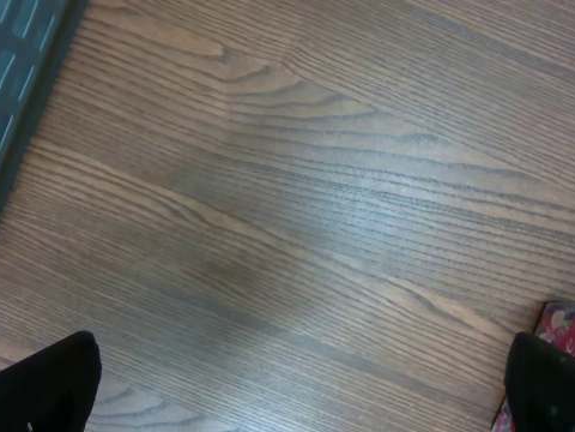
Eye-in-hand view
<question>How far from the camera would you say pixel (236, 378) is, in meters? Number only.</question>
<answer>0.318</answer>
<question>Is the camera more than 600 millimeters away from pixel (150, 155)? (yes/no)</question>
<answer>no</answer>
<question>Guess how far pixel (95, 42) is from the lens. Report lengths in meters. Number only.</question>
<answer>0.311</answer>
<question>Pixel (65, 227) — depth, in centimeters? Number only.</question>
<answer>31.4</answer>
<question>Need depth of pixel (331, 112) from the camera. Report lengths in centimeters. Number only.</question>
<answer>31.3</answer>
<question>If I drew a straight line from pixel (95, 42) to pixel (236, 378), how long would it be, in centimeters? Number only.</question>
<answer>29.2</answer>
